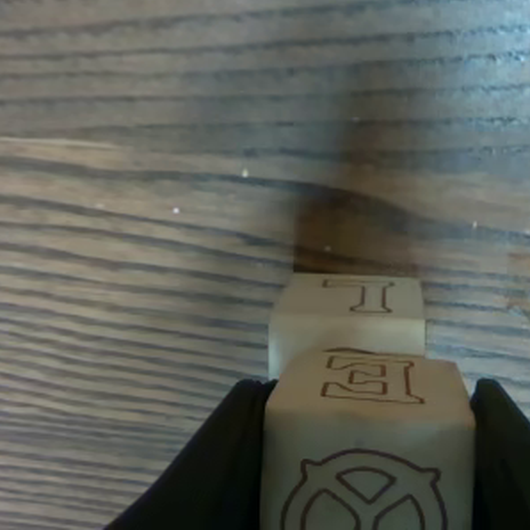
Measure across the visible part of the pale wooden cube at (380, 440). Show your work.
Actual span ≈ 2.8 cm
Edge pixels: (264, 440), (473, 440)
Apparent span = 473 − 264 = 209 px
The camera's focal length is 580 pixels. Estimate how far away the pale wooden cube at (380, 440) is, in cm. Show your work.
Distance from the camera = focal length × actual span / apparent span = 580 × 2.8 / 209 = 7.8 cm
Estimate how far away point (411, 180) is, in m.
0.134
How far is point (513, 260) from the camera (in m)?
0.135
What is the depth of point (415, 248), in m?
0.136
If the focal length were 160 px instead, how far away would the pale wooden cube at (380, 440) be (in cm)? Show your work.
Distance from the camera = focal length × actual span / apparent span = 160 × 2.8 / 209 = 2.1 cm
